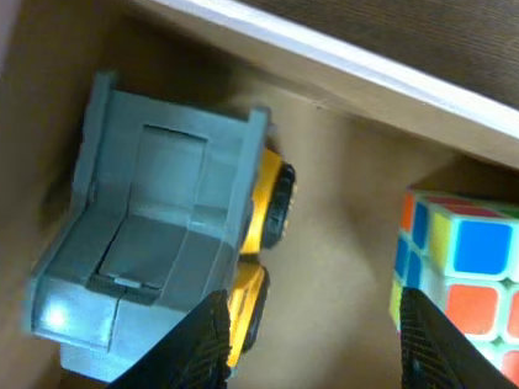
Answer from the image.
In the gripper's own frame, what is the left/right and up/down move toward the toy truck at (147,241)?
Left by 4.7 centimetres, up by 0.1 centimetres.
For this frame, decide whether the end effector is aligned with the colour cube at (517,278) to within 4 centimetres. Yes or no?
No.
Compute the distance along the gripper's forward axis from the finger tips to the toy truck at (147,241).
2.7 centimetres.
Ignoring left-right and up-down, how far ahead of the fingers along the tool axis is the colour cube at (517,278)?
2.5 centimetres.
